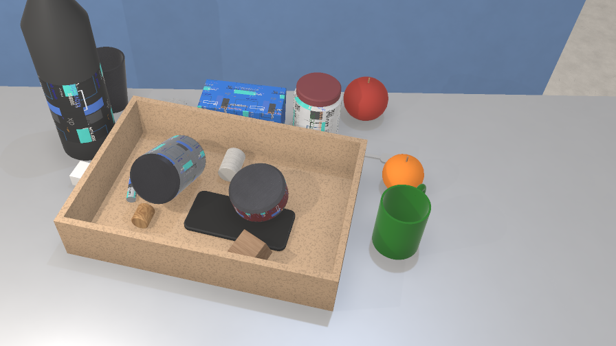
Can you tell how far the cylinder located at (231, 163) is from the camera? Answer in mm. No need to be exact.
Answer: Approximately 918 millimetres.
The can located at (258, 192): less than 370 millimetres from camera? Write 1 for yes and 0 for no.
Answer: 0
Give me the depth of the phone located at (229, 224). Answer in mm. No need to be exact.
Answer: Approximately 869 millimetres.
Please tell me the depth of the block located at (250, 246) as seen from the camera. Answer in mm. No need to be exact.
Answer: I'd say 800 millimetres.
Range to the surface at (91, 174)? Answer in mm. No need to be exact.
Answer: 839 millimetres from the camera.
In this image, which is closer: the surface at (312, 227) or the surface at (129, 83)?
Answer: The surface at (312, 227).
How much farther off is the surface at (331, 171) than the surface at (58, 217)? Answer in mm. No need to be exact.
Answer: Close to 182 millimetres.
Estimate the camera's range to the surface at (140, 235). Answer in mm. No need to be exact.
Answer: Roughly 770 millimetres from the viewpoint.
